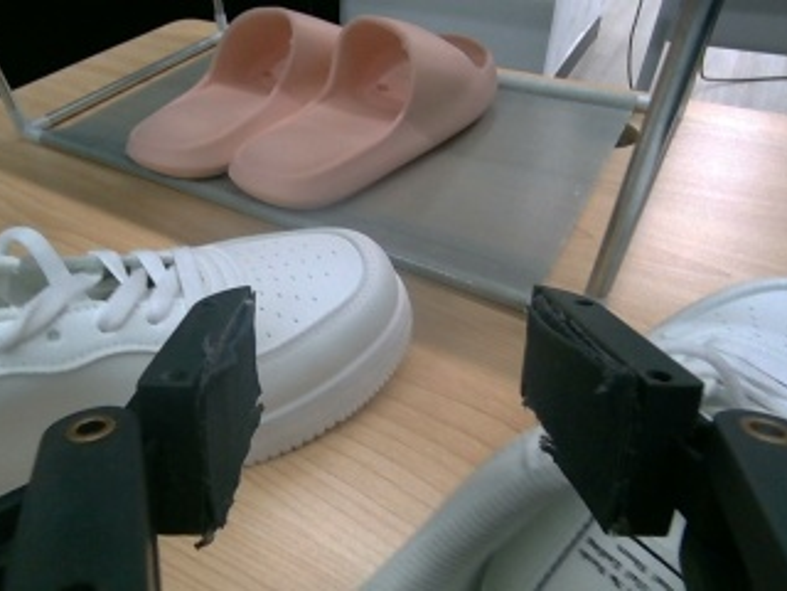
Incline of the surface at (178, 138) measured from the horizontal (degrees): 5°
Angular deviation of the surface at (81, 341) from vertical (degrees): 46°
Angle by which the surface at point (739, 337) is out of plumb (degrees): 64°
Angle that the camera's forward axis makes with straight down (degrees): 45°
